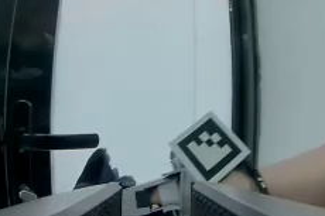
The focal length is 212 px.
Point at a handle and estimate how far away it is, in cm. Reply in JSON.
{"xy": [59, 142], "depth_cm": 29.3}
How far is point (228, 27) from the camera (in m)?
0.81
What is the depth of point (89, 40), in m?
0.40
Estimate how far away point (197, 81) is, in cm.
65.5
